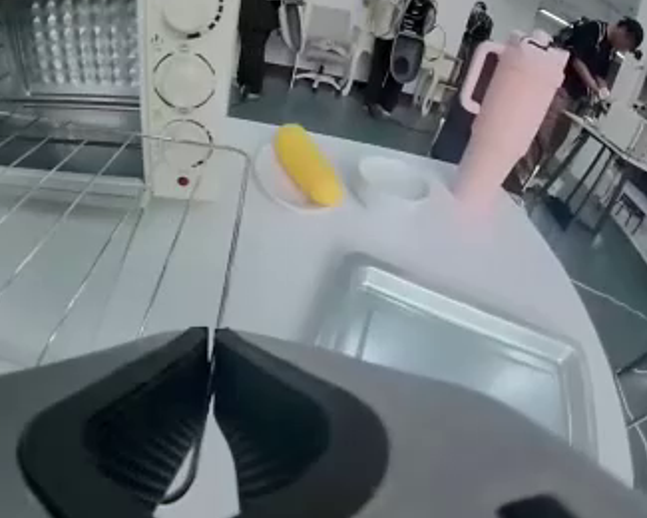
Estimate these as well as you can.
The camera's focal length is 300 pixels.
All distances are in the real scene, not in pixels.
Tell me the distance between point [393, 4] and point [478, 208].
Roughly 120 inches.
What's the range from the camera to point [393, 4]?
Roughly 95 inches.
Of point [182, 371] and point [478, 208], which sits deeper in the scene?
Point [478, 208].
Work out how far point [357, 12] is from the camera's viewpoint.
Roughly 107 inches.
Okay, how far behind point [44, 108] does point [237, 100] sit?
Roughly 83 inches.
